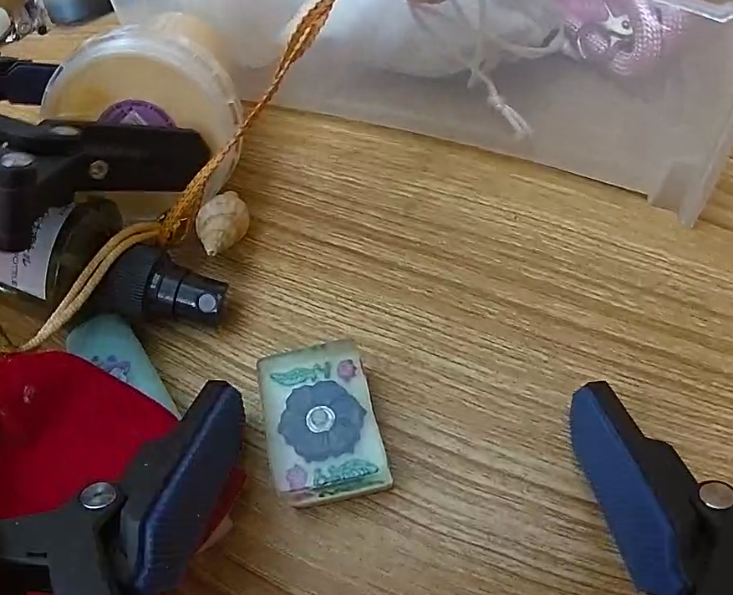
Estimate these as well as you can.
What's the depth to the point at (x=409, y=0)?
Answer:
Its depth is about 133 millimetres.
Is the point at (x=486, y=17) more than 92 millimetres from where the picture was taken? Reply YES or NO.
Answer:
YES
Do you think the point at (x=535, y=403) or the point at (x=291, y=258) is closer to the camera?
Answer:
The point at (x=535, y=403), I think.
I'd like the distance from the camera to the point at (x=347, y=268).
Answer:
Estimated at 153 millimetres.
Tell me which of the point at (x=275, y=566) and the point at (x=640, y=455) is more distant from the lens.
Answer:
The point at (x=275, y=566).
